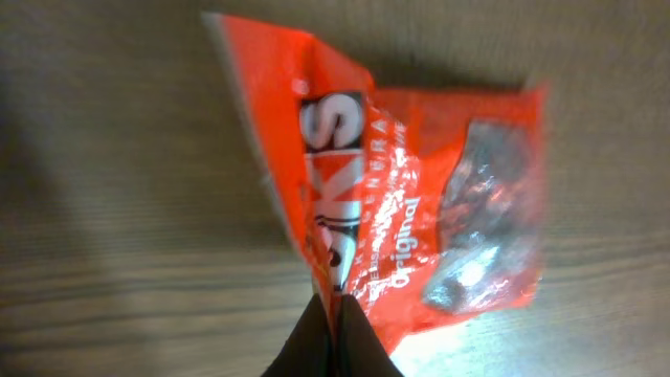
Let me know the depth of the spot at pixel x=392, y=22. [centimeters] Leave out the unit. 14.8
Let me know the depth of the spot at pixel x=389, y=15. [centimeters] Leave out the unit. 14.7
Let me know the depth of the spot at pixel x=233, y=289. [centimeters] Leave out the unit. 14.7
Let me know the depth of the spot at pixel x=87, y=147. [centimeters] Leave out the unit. 12.2
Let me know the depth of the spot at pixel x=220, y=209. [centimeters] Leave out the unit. 14.0
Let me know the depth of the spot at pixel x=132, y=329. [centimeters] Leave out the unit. 13.7
